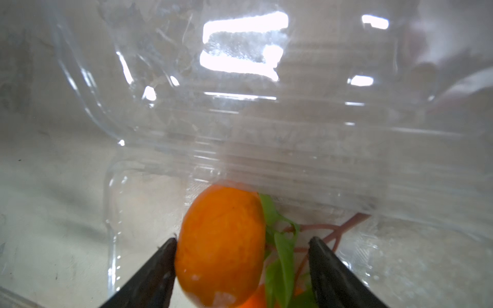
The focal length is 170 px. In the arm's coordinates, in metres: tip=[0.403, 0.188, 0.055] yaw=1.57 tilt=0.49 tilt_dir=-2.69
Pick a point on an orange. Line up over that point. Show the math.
Orange: at (223, 262)
Going straight down, the gripper lands at: (245, 251)
Offset right in the image ≈ -0.006 m
Offset up in the image ≈ 0.005 m, after correcting for the viewing angle (in raw pixels, the point is below the landing spot)
Image right, in the arm's axes = (cos(yaw), sin(yaw)) = (cos(1.57), sin(1.57)) = (0.001, 1.000)
Image up, in the arm's axes = (-sin(yaw), cos(yaw)) = (-1.000, 0.001)
Move = offset right * image right + offset up * image up = -0.006 * (0.001, 1.000) + 0.005 * (-1.000, 0.001) = (-0.005, -0.006) m
New position = tip + move = (0.403, 0.188) + (-0.005, -0.006) = (0.398, 0.182) m
Length of the move = sqrt((-0.005)^2 + (-0.006)^2) = 0.008 m
Lined up to begin with (within 0.02 m)? 0.008 < 0.02, so yes
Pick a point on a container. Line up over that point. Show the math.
Container: at (321, 103)
Going straight down, the gripper lands at: (245, 251)
Offset right in the image ≈ 0.043 m
Offset up in the image ≈ 0.081 m
Image right, in the arm's axes = (cos(yaw), sin(yaw)) = (cos(1.57), sin(1.57)) = (0.001, 1.000)
Image up, in the arm's axes = (-sin(yaw), cos(yaw)) = (-1.000, 0.001)
Move = offset right * image right + offset up * image up = 0.043 * (0.001, 1.000) + 0.081 * (-1.000, 0.001) = (-0.081, 0.043) m
New position = tip + move = (0.403, 0.188) + (-0.081, 0.043) = (0.322, 0.231) m
Length of the move = sqrt((-0.081)^2 + 0.043^2) = 0.092 m
Lined up to begin with (within 0.02 m)? 0.092 >= 0.02, so no
